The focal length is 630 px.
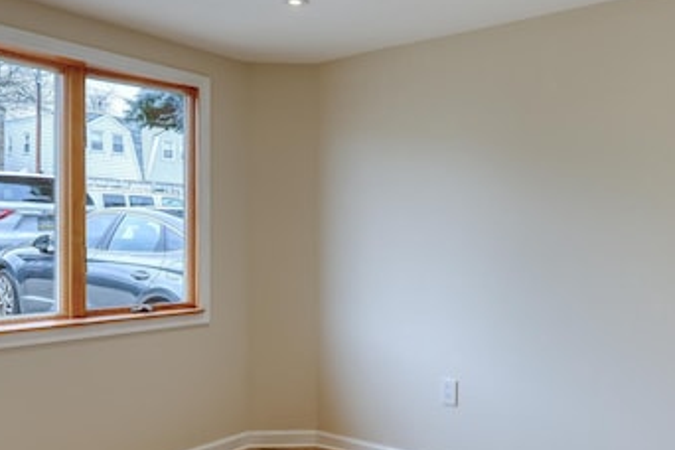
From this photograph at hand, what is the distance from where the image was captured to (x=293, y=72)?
3.89 meters

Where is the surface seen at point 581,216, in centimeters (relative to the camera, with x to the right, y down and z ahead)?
(114, -4, 285)

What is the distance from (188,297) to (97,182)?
2.73ft

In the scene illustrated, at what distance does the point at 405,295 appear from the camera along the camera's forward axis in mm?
3486

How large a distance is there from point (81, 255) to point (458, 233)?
192cm

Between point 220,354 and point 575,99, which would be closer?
point 575,99

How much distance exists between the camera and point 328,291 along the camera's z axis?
382 cm

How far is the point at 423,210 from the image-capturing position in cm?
341

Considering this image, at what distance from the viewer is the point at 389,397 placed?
3552 mm

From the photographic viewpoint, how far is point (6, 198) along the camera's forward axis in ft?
9.79

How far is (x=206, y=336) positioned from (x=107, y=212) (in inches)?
35.1

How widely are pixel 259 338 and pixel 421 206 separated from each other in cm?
133

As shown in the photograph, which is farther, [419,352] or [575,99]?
[419,352]

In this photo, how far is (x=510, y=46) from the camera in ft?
10.2

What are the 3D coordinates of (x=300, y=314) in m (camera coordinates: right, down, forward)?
(-0.22, 0.56, 3.86)

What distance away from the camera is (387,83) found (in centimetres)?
358

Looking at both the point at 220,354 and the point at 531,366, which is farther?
the point at 220,354

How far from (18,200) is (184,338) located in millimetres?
1107

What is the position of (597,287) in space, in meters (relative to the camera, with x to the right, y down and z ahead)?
(1.20, 0.29, 2.80)

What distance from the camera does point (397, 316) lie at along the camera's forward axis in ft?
11.6

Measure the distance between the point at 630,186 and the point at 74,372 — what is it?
2.74 meters
